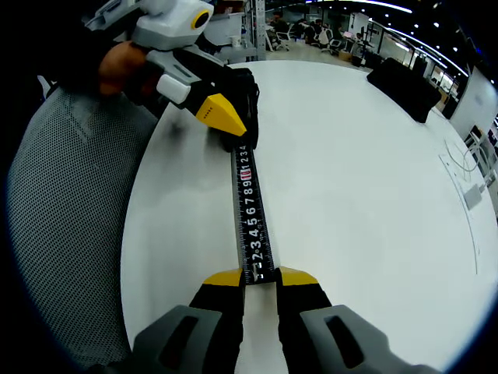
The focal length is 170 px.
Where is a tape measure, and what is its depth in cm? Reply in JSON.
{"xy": [253, 241], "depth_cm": 12.6}
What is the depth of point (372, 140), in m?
0.198
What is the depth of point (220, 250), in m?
0.135
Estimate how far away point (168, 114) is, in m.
0.263
